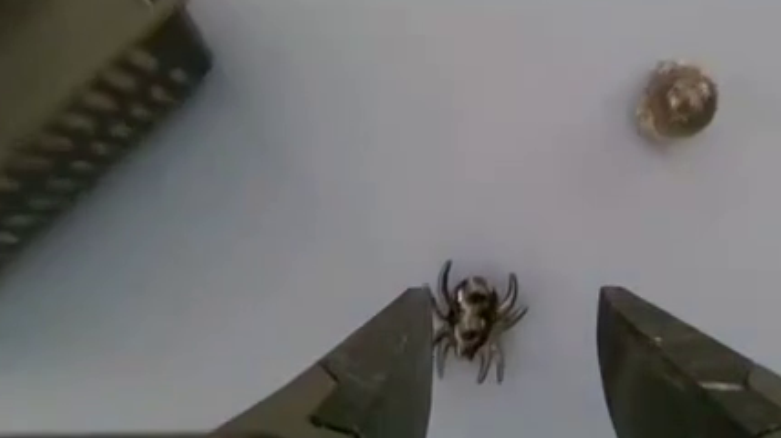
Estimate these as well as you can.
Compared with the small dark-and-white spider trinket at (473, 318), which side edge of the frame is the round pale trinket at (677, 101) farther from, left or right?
left

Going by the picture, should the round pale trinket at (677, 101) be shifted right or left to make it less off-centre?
left

